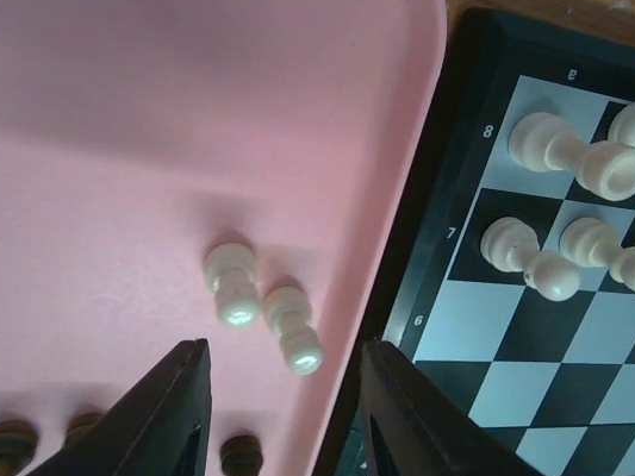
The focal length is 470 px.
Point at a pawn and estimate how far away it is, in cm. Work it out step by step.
Pixel: (509, 245)
Edges: (486, 231), (578, 288)
Apparent span = sqrt((578 - 486)^2 + (288 - 231)^2) = 108 px
Real span: about 2.9 cm
Depth = focal length * real span / apparent span = 470 * 2.9 / 108 = 12.6 cm
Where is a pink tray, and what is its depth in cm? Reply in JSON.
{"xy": [143, 88], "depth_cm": 11.7}
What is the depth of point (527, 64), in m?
0.124
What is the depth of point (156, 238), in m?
0.133
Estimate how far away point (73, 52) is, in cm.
11.0
